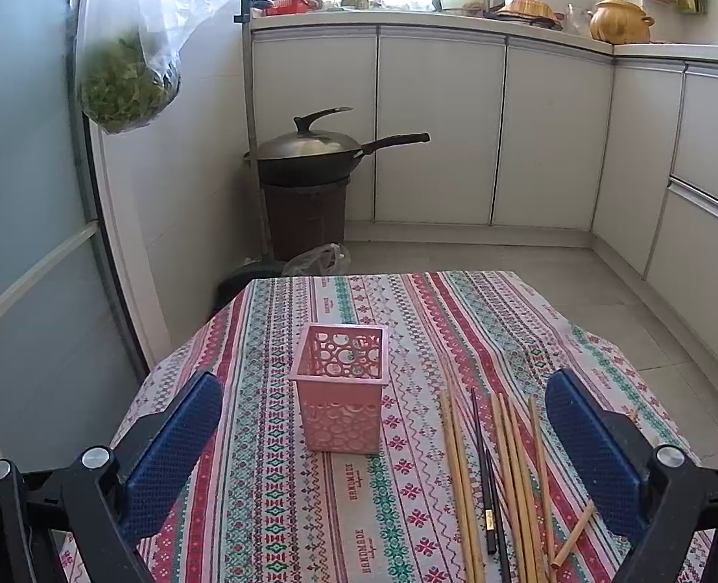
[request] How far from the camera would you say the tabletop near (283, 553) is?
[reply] 0.264 m.
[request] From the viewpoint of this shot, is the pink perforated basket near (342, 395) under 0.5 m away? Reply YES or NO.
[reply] YES.
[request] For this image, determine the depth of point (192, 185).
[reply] 0.831 m.
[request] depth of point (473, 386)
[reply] 0.430 m.
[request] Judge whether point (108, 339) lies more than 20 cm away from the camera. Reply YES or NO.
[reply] YES.
